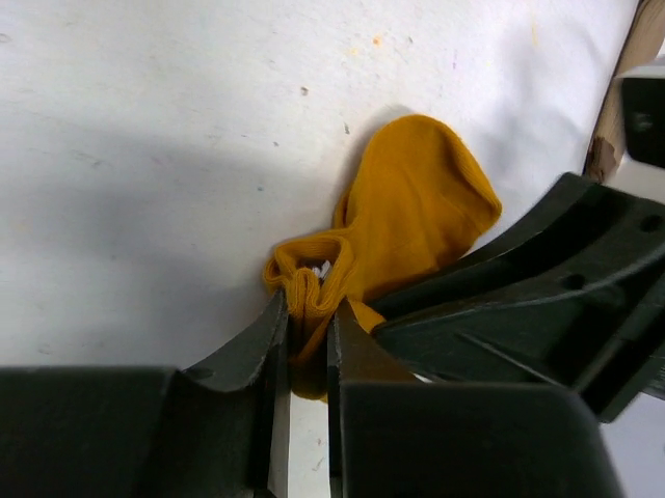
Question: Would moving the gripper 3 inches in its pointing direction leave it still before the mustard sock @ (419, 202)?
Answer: No.

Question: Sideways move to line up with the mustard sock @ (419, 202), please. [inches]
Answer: Right: 1.8 inches.

